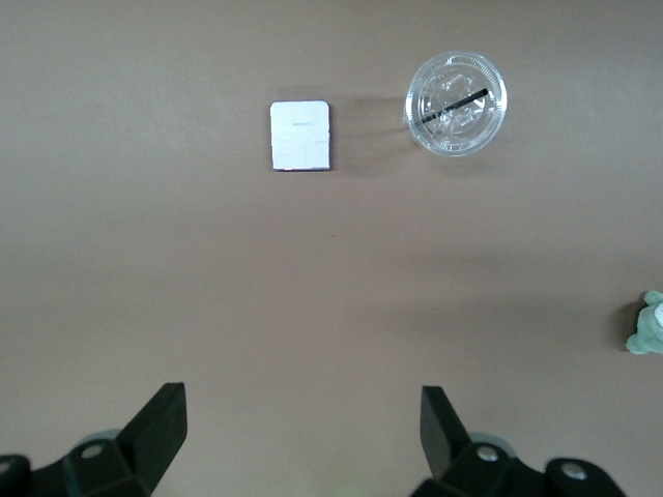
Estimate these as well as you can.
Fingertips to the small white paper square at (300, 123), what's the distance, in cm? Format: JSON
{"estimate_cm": 41.0}
